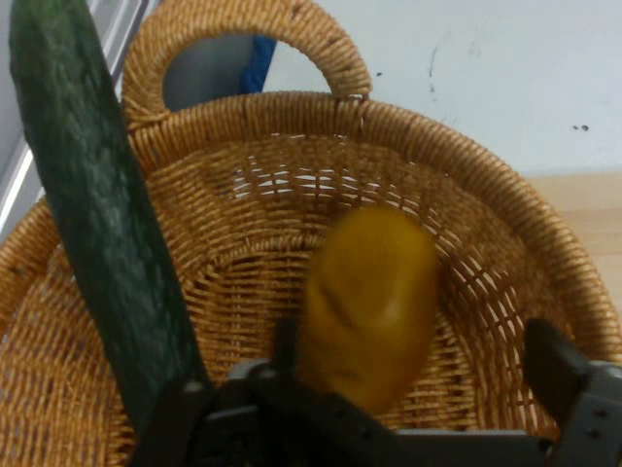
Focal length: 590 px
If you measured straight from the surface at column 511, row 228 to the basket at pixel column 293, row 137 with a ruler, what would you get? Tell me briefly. Approximately 4.1in.
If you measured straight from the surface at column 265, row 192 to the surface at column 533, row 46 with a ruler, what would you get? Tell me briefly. Approximately 7.1in.
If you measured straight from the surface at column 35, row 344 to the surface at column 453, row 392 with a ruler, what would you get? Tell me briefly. Approximately 7.5in.
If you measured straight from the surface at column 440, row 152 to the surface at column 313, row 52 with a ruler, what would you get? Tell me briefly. Approximately 2.6in.
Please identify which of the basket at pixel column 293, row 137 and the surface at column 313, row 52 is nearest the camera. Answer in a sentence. Pretty sure it's the surface at column 313, row 52.
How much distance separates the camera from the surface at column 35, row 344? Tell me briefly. Around 10.7in.
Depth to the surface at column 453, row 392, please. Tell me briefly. Estimated at 10.4in.
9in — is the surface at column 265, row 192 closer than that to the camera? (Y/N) N
